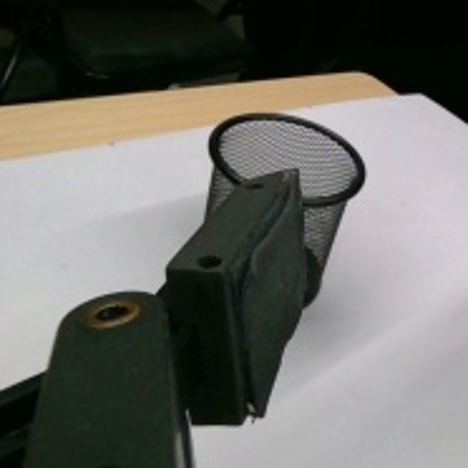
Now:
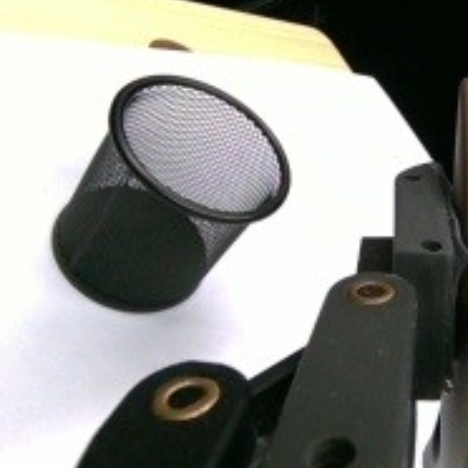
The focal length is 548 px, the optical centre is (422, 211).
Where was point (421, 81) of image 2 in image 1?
out of view
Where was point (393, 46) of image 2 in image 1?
[437, 75]
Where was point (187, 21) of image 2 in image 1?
[251, 98]
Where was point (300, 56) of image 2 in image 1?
[351, 96]
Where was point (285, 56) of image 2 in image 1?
[339, 100]
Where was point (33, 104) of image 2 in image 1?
[154, 186]
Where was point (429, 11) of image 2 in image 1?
[458, 31]
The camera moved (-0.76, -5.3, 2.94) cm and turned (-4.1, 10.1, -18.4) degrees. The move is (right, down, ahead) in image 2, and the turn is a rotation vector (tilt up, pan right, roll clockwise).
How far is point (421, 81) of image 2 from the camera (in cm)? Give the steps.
Match in image 1: out of view, so can't triangulate
Depth ≈ 137.7 cm
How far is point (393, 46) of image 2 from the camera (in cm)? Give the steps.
Match in image 1: (437, 75)
Lens distortion: small
Corrected for the turn = (437, 75) rotated by (4.1, -10.1, 18.4) degrees = (391, 29)
Disparity in y = 29 − 46 = -17 px
Pixels from centre = 29 − 211 = -182 px
Depth = (focal length × move down − pixels from centre × move ahead) / disparity = (548 × (-5.3) − (-182) × 2.94) / (-17) = (-2904.4 − (-535.08)) / (-17) = -2369.32 / (-17) = 139.4 cm
